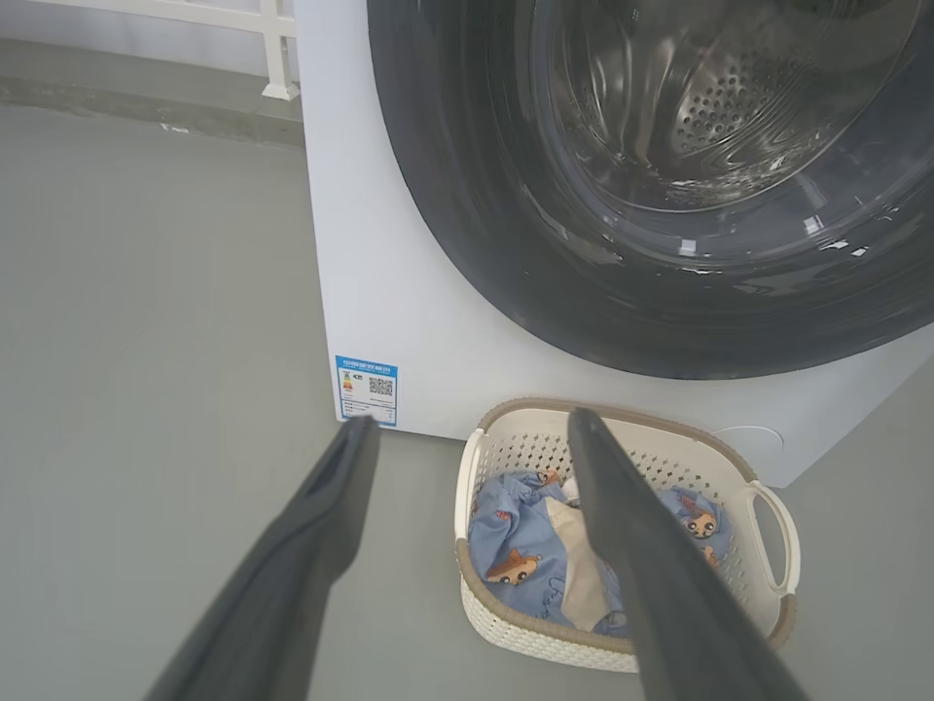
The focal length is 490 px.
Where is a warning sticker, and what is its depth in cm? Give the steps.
Location: (364, 378)
Edges: (338, 387), (396, 396)
Size in pixels = sqrt((396 - 338)^2 + (396 - 387)^2) = 59 px
Real size ≈ 6.3 cm
Depth = focal length * real size / size in pixels = 490 * 6.3 / 59 = 52.3 cm
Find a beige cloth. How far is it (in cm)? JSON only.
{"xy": [585, 605], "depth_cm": 44.3}
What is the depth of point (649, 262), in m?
0.388
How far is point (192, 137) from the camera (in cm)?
111.1
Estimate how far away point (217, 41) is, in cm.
111.9
